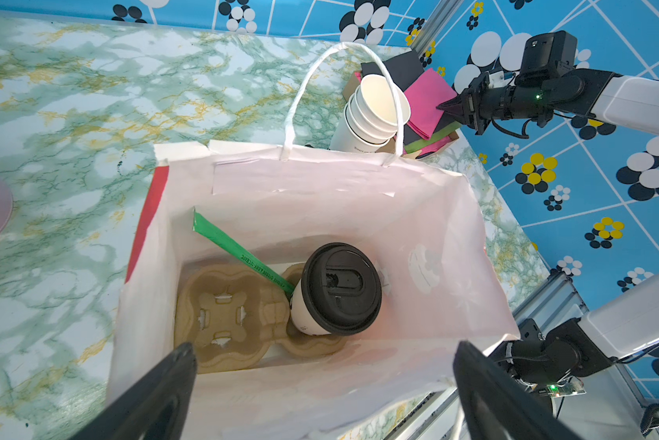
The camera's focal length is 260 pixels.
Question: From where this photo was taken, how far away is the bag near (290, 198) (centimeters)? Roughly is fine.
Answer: The bag near (290, 198) sits about 20 centimeters away.

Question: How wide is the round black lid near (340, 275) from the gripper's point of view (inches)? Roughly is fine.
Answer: 3 inches, roughly.

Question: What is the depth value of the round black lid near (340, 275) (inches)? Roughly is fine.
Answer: About 10 inches.

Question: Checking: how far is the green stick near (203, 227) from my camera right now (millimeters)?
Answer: The camera is 186 millimeters from the green stick near (203, 227).

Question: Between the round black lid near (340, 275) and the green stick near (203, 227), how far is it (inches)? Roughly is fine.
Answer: About 5 inches apart.

